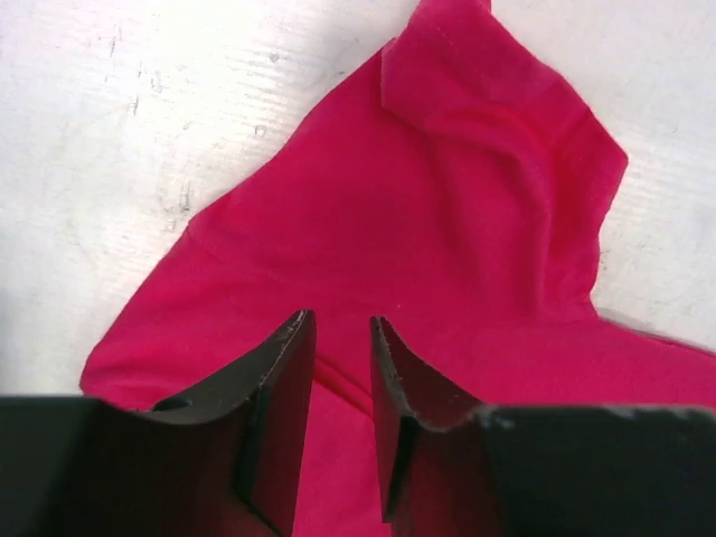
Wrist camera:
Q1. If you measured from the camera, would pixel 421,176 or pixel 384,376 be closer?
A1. Pretty sure it's pixel 384,376.

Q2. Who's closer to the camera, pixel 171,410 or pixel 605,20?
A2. I'd say pixel 171,410.

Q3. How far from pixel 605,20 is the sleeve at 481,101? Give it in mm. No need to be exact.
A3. The distance is about 62 mm.

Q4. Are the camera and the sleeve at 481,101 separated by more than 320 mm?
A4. No.

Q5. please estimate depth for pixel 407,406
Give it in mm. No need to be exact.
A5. Maybe 74 mm.

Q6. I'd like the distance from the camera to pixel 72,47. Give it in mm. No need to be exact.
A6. Maybe 169 mm.

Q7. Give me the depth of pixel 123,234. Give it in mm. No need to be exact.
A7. 196 mm, roughly.

